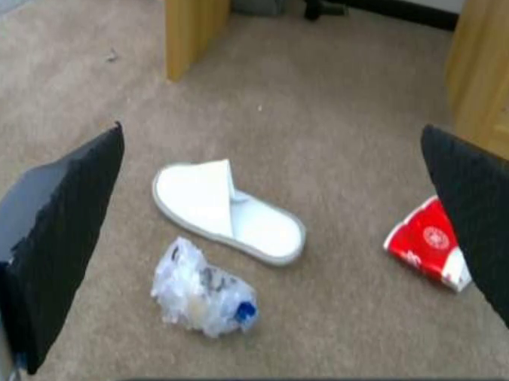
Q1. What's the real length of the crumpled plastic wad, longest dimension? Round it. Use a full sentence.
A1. Measured along its longest side, the crumpled plastic wad is about 0.14 m.

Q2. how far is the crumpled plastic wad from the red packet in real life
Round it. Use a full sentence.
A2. Measured point to point, the red packet and the crumpled plastic wad are 0.37 m apart.

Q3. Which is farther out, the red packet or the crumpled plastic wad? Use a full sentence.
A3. From the camera's viewpoint, the farther of the red packet and the crumpled plastic wad is the red packet.

